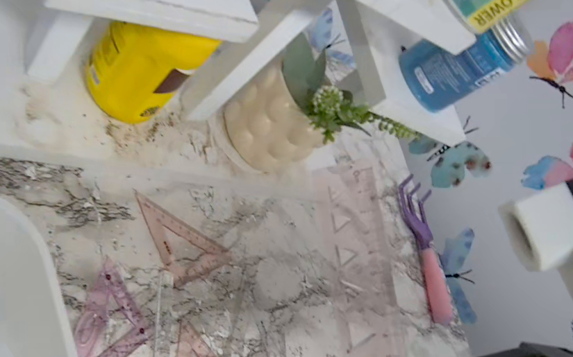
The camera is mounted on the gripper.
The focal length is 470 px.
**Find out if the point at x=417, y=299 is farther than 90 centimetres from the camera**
no

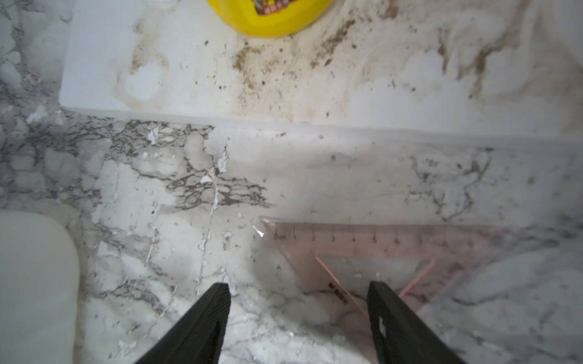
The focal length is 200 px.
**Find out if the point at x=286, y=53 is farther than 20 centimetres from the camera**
no

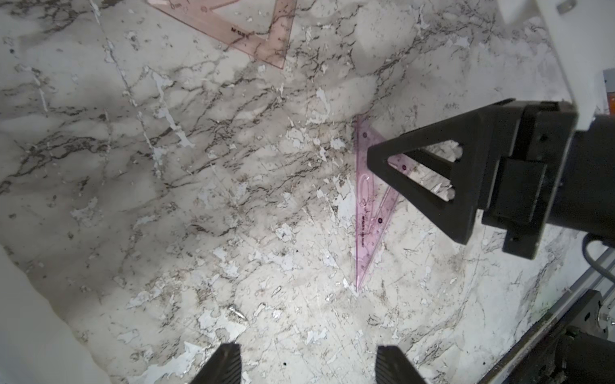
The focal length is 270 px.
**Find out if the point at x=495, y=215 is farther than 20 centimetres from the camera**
no

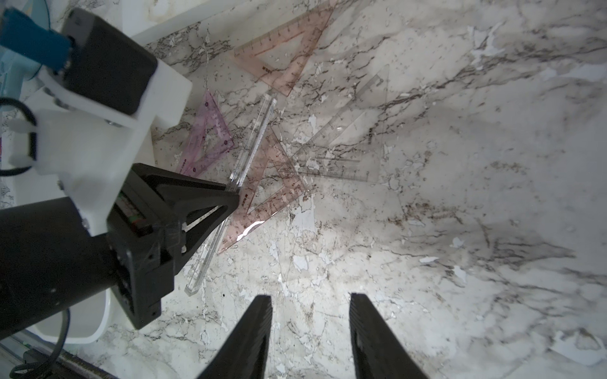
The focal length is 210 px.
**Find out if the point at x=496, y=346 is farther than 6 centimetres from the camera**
yes

